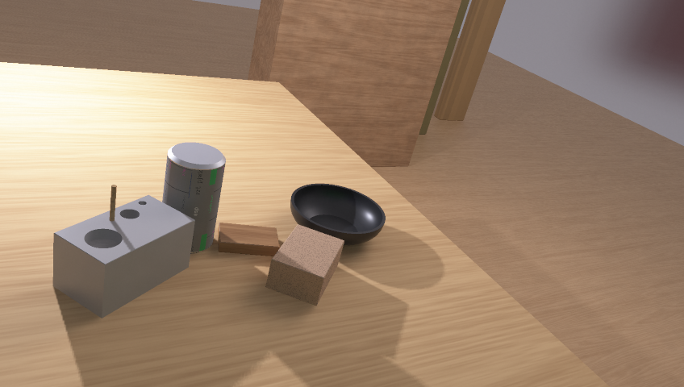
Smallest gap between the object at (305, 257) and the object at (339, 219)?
0.7 inches

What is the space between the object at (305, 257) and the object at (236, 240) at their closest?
0.4 inches

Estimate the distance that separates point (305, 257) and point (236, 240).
3.9 inches

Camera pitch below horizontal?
26 degrees

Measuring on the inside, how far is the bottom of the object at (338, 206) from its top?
1.4 inches

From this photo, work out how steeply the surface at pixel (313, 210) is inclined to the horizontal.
32 degrees

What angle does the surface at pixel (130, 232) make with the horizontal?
0 degrees

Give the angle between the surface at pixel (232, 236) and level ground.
0 degrees

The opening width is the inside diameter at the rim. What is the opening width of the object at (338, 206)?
5.1 inches

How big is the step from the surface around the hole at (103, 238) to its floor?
0.5 inches

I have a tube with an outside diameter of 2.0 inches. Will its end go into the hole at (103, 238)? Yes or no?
no

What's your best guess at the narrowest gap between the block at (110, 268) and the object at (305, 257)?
3.7 inches

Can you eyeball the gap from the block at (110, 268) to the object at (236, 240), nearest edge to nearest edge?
1.9 inches

